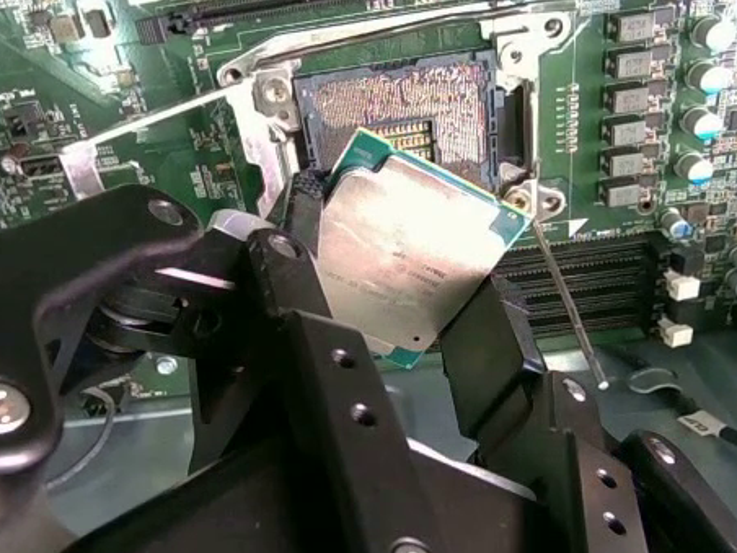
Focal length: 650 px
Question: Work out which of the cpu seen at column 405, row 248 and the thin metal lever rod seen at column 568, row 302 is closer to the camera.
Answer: In this photo, of the cpu seen at column 405, row 248 and the thin metal lever rod seen at column 568, row 302, the one closer to the camera is the cpu.

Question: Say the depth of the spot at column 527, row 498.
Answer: From the viewpoint of this photo, the spot at column 527, row 498 is 97 mm away.

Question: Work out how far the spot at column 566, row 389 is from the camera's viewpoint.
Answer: In this image, the depth of the spot at column 566, row 389 is roughly 126 mm.

